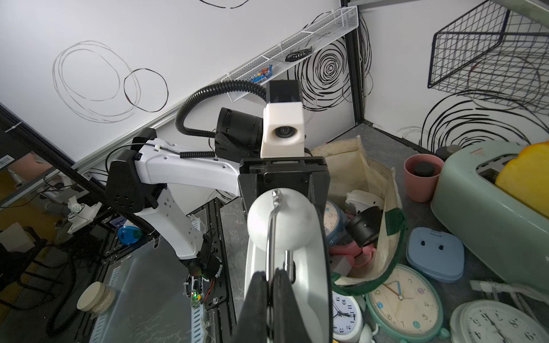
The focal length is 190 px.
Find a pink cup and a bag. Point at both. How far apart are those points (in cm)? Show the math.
Pink cup: at (420, 186), depth ≈ 46.3 cm
Bag: at (355, 172), depth ≈ 48.6 cm
Gap across the image ≈ 15.1 cm
Depth gap = 48.6 − 46.3 = 2.3 cm
Distance = √(gap across the image² + depth gap²) = √(15.1² + 2.3²) = 15.3 cm
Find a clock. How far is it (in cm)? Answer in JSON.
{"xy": [483, 320], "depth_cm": 31.2}
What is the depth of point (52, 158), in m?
0.57
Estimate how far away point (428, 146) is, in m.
0.63
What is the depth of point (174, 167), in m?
0.31
